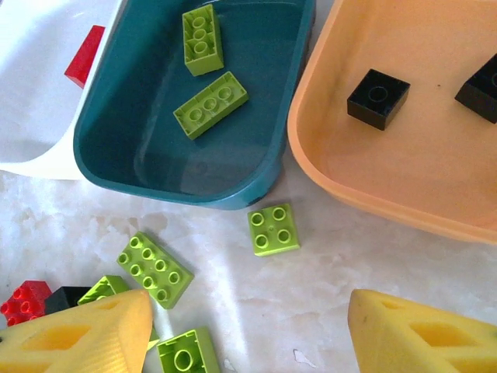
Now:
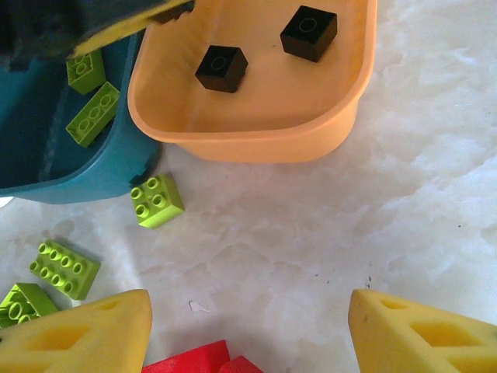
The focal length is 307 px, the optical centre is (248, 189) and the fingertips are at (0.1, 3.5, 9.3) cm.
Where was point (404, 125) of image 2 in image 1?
out of view
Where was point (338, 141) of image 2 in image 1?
out of view
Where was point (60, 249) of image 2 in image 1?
[154, 248]
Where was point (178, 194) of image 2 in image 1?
[297, 228]
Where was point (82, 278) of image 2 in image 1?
[177, 289]
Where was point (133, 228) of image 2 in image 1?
[236, 247]
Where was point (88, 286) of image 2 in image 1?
[178, 296]
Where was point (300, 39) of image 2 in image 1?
[487, 93]
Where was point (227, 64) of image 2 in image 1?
[391, 101]
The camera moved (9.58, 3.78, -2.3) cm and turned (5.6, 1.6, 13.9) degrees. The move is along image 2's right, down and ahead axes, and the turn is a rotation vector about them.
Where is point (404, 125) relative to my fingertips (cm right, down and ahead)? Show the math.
Same point in image 1: out of view, so can't triangulate
Estimated depth ≈ 21.1 cm
Right of the camera = (x − centre x) × depth ÷ focal length = (404 − 248) × 21.1 ÷ 307 = 10.7 cm
Down from the camera = (y − centre y) × depth ÷ focal length = (125 − 189) × 21.1 ÷ 307 = -4.4 cm
From the fingertips = (right, down, depth) − fingertips = (10.7, -4.4, 21.1) − (0.1, 3.5, 9.3) = (10.6, -7.9, 11.8) cm
Between the fingers? no
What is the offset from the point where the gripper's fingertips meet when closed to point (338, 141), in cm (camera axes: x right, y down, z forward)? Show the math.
Same point in image 1: out of view, so can't triangulate
Estimated depth ≈ 20.6 cm
Right of the camera = (x − centre x) × depth ÷ focal length = (338 − 248) × 20.6 ÷ 307 = 6.0 cm
Down from the camera = (y − centre y) × depth ÷ focal length = (141 − 189) × 20.6 ÷ 307 = -3.2 cm
From the fingertips = (right, down, depth) − fingertips = (6.0, -3.2, 20.6) − (0.1, 3.5, 9.3) = (5.9, -6.7, 11.3) cm
Between the fingers? no
